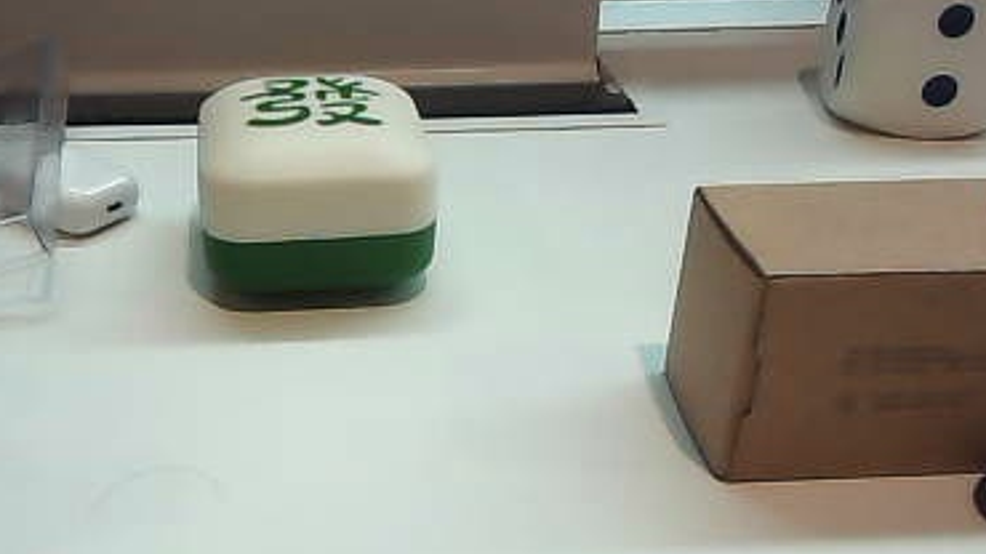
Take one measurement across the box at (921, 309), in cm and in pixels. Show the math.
Actual span ~ 8.7 cm
Endpoints: (918, 183), (927, 473)
Apparent span = sqrt((927 - 918)**2 + (473 - 183)**2) = 290 px
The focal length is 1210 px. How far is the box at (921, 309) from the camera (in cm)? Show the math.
Distance from the camera = focal length * actual span / apparent span = 1210 * 8.7 / 290 = 36.3 cm
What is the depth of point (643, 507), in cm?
34.8
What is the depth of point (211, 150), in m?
0.429
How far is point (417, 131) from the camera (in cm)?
43.7
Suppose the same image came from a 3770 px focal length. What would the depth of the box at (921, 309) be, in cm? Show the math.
Distance from the camera = focal length * actual span / apparent span = 3770 * 8.7 / 290 = 113.1 cm
